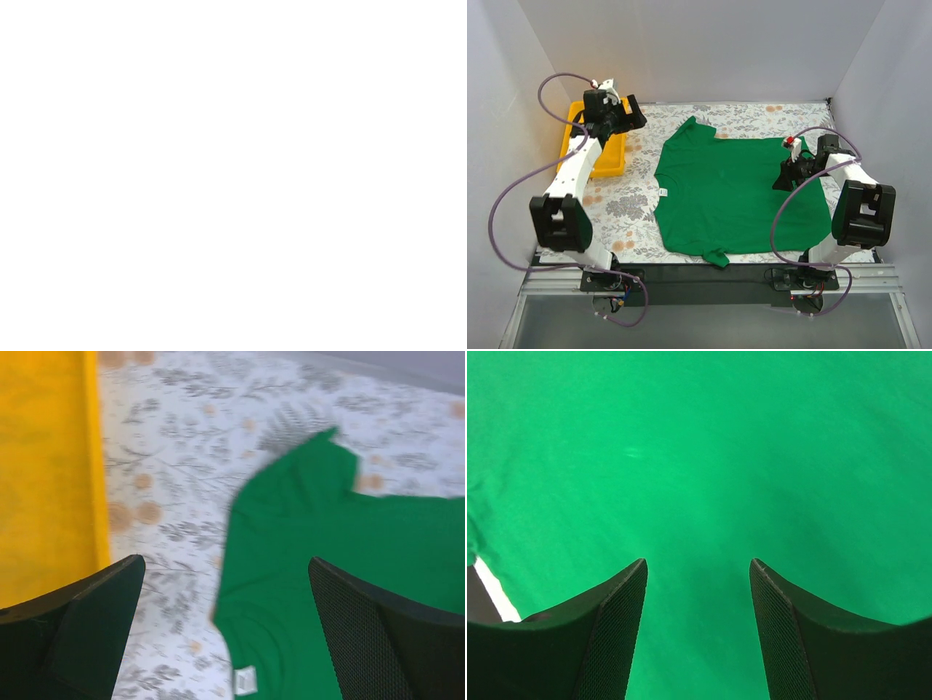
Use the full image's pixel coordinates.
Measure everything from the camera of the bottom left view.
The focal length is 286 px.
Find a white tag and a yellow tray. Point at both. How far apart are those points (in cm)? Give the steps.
White tag: pixel (245, 680), depth ≈ 37.0 cm
Yellow tray: pixel (43, 460), depth ≈ 31.1 cm
Gap in the image plane ≈ 35.4 cm
Depth gap = 37.0 − 31.1 = 5.9 cm
Distance = √(gap in the image plane² + depth gap²) = √(35.4² + 5.9²) = 35.9 cm
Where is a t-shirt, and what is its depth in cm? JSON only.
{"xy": [349, 533], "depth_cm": 44.4}
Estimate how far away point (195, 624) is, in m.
0.355
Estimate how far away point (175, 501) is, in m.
0.359
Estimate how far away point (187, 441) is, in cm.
37.1
